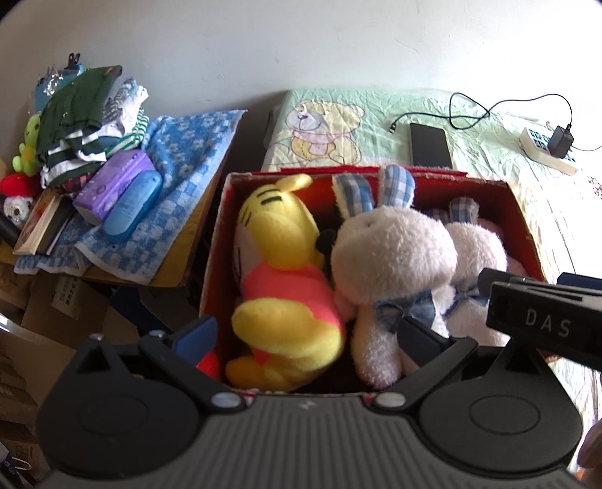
pixel column 519, row 341 z-depth ... 3.0 inches
pixel column 278, row 90 observed depth ... 23.0 inches
depth margin pixel column 449, row 310 over pixel column 420, row 330 ... 2.9 inches
pixel column 520, row 306 range from camera ... 3.1 inches
pixel column 291, row 95 depth ... 21.9 inches
depth of pixel column 139, row 249 ... 14.7 inches
